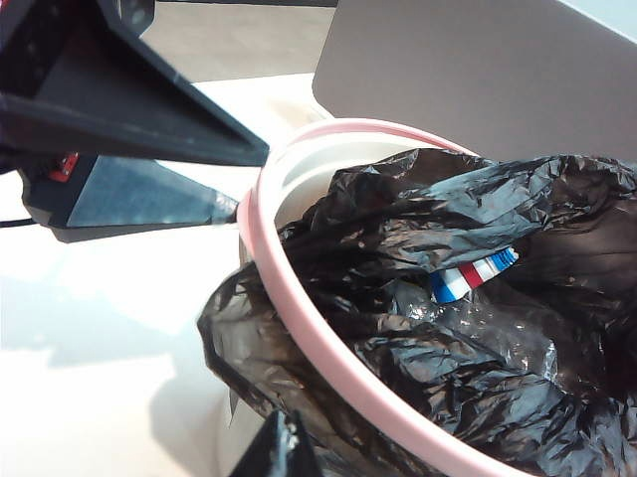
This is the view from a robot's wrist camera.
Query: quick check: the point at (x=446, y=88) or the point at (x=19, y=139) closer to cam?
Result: The point at (x=19, y=139).
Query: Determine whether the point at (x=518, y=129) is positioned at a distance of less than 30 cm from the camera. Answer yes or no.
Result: No.
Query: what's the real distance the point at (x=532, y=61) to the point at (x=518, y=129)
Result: Approximately 8.8 cm.
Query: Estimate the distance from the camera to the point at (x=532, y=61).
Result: Approximately 58.4 cm.
